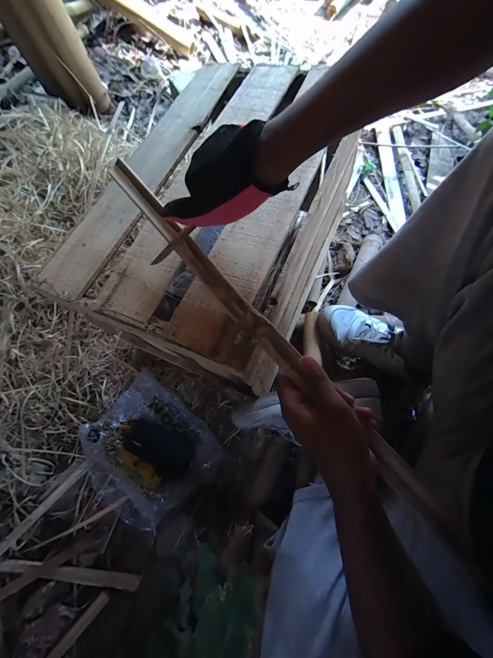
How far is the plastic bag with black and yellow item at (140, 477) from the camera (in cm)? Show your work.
Opposite edges: (101, 497), (192, 413)
Actual span ≈ 28.6 cm
Span in the image = √((192 - 101)² + (497 - 413)²) = 124 px
Focal length ≈ 260 px
Depth = focal length × actual span / span in the image = 260 × 28.6 / 124 = 60.0 cm
